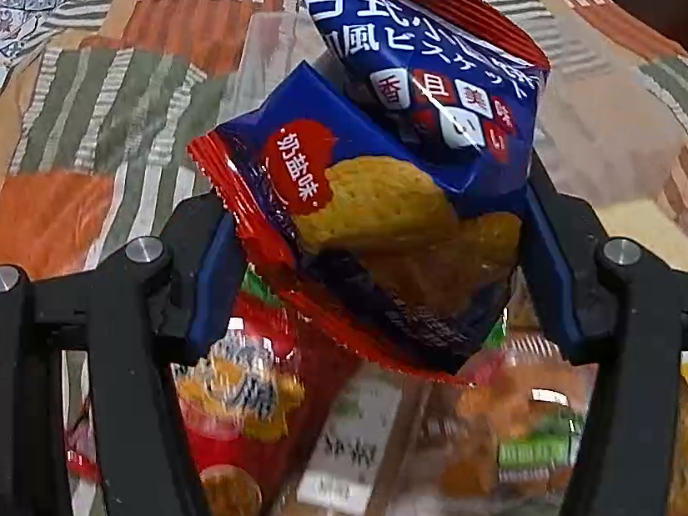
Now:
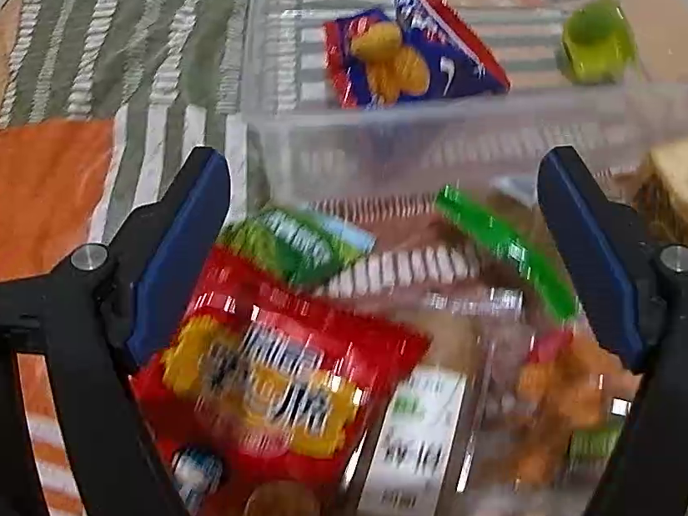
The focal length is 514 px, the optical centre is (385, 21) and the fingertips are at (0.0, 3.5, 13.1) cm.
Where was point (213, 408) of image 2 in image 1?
[177, 392]
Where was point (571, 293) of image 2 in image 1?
[508, 315]
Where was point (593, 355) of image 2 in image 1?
[523, 371]
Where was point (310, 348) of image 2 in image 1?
[263, 346]
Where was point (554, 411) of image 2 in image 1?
[486, 427]
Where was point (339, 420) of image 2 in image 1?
[285, 410]
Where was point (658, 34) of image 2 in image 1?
[610, 115]
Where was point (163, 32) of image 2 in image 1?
[162, 107]
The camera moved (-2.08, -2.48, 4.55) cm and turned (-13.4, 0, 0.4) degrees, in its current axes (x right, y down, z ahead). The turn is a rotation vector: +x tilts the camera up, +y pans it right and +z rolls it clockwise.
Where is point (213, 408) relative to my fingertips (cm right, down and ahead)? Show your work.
In image 1: (177, 392)
Lens distortion: large, but it has little effect on this depth
Without the rotation = (177, 392) rotated by (13.4, 0, -0.4) degrees = (204, 234)
Disparity in y = 234 - 408 = -174 px
Pixels from centre = 234 - 21 = 213 px
Depth = (focal length * move down - pixels from centre * move ahead) / disparity = (514 * (-2.48) - 213 * 4.55) / (-174) = (-1274.72 - 969.15) / (-174) = -2243.87 / (-174) = 12.9 cm
Right of the camera: about -5.8 cm
Down from the camera: about 13.0 cm
From the fingertips = (right, down, depth) - fingertips = (-5.8, 13.0, 12.9) - (0.0, 3.5, 13.1) = (-5.8, 9.5, -0.2) cm
Is that point where the fingertips would close? no
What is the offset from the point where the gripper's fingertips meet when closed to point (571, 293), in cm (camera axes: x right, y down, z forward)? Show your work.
In image 1: (508, 315)
Lens distortion: large, but it has little effect on this depth
Without the rotation = (508, 315) rotated by (13.4, 0, -0.4) degrees = (498, 171)
Disparity in y = 171 - 293 = -122 px
Pixels from centre = 171 - 21 = 150 px
Depth = (focal length * move down - pixels from centre * move ahead) / disparity = (514 * (-2.48) - 150 * 4.55) / (-122) = (-1274.72 - 682.5) / (-122) = -1957.22 / (-122) = 16.0 cm
Right of the camera: about 6.8 cm
Down from the camera: about 9.9 cm
From the fingertips = (right, down, depth) - fingertips = (6.8, 9.9, 16.0) - (0.0, 3.5, 13.1) = (6.8, 6.4, 2.9) cm
Is that point where the fingertips would close? no
